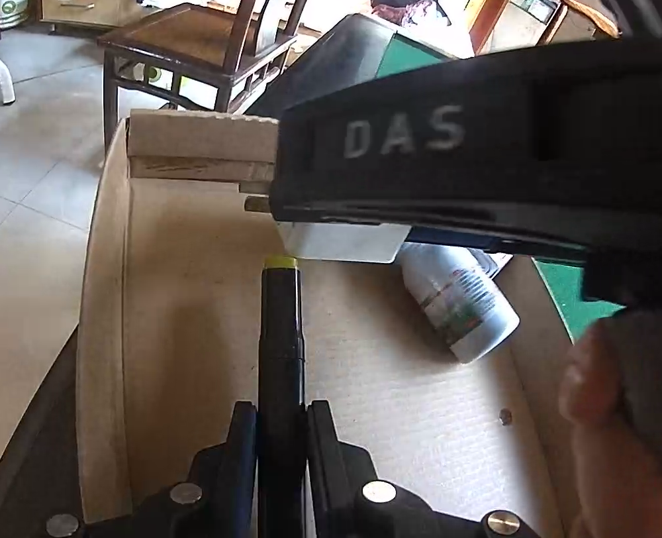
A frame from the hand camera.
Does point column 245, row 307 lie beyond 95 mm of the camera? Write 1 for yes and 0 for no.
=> 1
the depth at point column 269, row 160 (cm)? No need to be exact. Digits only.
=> 19
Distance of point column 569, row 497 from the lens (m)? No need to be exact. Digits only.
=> 0.16
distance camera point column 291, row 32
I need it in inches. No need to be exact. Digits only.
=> 42
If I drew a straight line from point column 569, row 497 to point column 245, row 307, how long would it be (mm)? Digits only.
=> 185
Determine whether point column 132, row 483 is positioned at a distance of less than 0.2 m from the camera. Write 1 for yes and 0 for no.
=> 1
